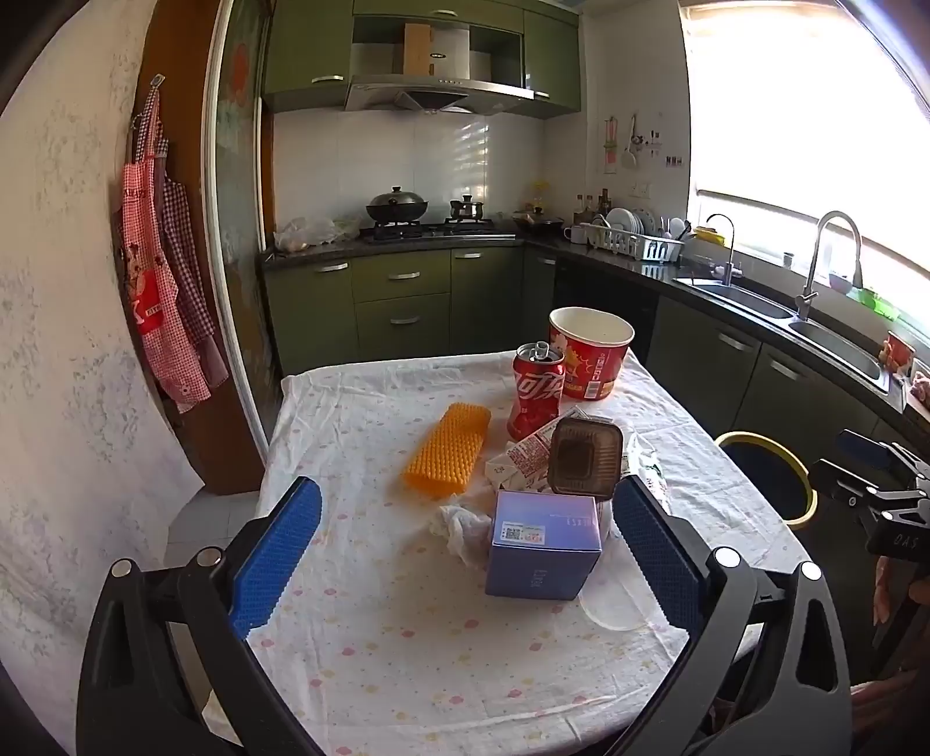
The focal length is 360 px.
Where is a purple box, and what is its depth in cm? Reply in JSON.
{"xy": [547, 539], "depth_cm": 22.3}
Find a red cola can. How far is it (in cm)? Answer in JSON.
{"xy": [537, 363], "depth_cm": 37.8}
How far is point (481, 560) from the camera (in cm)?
26.8
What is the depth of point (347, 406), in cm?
49.3
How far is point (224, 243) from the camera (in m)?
0.885
